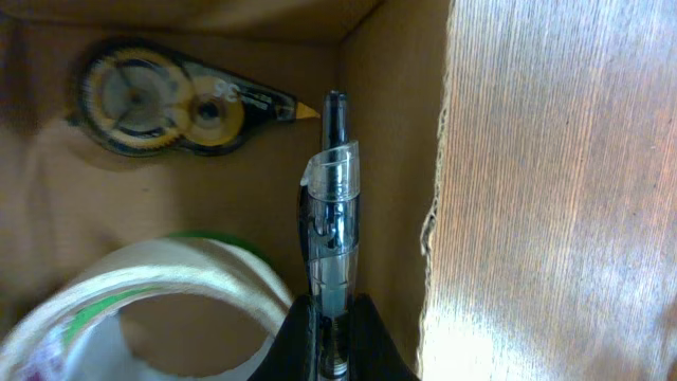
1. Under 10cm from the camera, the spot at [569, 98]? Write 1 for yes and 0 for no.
0
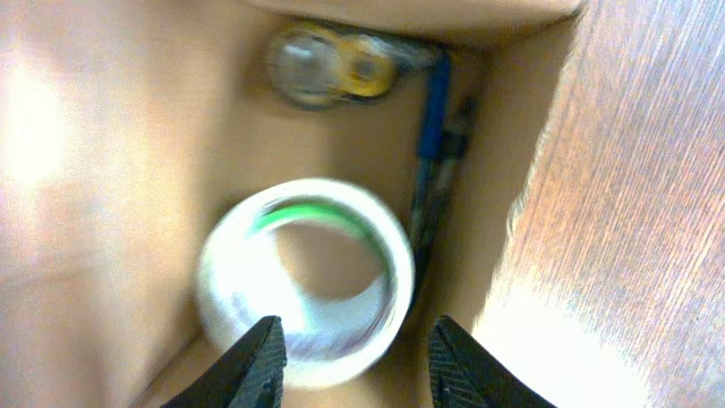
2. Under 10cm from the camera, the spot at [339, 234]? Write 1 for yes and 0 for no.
0
